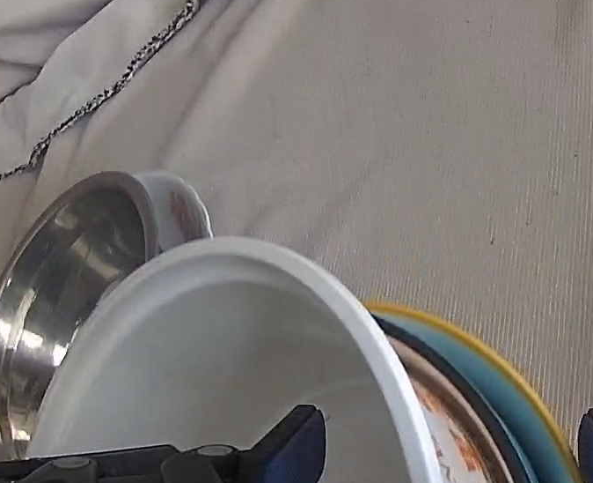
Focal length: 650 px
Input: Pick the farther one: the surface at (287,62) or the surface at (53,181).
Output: The surface at (53,181).
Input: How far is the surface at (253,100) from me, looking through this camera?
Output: 393 millimeters.
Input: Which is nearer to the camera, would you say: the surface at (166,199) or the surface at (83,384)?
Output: The surface at (83,384).
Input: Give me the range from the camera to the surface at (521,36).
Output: 286 millimeters.
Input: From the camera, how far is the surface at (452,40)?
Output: 313 millimeters.
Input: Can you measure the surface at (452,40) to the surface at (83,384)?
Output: 245 millimeters.
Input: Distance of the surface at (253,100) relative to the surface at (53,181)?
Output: 242 millimeters.
